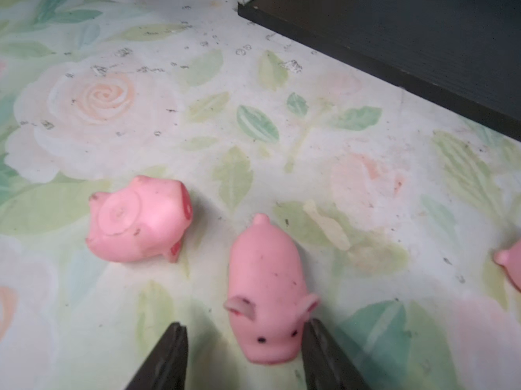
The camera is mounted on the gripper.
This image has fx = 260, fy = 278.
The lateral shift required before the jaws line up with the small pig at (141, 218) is 3.8 cm left.
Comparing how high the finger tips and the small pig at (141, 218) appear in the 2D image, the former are lower.
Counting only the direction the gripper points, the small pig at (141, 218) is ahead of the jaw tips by 2.2 cm.
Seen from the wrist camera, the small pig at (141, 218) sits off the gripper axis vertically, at 3.0 cm up.
